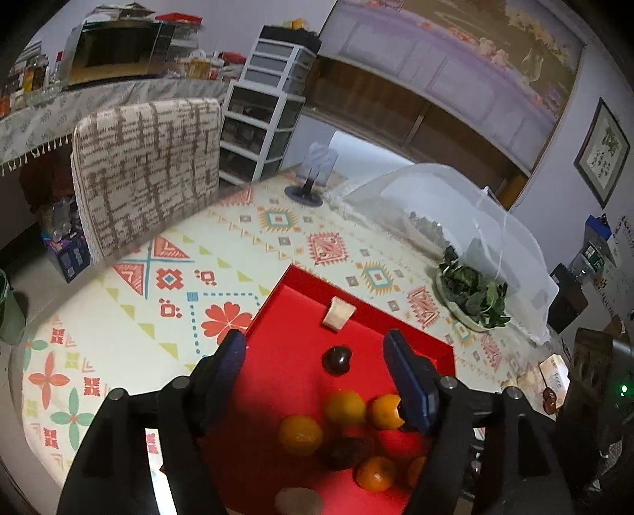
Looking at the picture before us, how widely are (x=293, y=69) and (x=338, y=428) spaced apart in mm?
1476

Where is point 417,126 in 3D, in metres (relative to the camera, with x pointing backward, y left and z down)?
(-1.224, -0.634, -0.880)

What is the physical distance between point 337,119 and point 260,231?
1.357 meters

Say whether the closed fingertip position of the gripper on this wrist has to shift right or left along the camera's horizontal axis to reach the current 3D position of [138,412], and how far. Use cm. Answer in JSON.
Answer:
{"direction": "left", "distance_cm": 5.8}

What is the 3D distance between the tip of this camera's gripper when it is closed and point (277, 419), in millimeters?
103

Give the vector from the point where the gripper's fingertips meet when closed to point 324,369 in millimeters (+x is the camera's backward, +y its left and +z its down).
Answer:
(-93, -9, 64)

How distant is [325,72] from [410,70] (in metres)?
0.576

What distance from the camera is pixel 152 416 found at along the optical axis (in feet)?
0.181

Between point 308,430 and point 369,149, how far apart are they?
3.030 ft

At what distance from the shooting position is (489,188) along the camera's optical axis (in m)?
1.237

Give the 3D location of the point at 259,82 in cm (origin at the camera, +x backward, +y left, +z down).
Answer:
(-105.8, 31.4, -105.2)

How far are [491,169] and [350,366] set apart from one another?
1.623 metres

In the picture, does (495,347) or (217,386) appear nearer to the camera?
(217,386)

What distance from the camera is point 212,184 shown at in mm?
614

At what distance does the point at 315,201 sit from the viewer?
0.483 metres

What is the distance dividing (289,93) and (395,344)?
1.439m

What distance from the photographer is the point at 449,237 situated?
21.98 inches

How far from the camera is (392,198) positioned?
495mm

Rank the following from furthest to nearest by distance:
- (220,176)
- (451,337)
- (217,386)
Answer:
(220,176) > (451,337) > (217,386)

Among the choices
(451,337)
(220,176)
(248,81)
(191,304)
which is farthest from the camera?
(220,176)

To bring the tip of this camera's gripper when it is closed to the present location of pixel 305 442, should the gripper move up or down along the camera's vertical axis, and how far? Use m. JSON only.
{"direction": "down", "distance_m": 0.090}

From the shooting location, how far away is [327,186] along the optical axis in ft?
1.871

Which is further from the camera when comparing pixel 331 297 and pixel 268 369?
pixel 331 297

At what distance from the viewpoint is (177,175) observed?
467mm

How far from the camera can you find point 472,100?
0.910 meters

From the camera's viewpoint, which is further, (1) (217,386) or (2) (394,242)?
(2) (394,242)

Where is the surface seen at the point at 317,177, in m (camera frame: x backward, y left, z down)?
(-0.438, -0.004, -0.171)
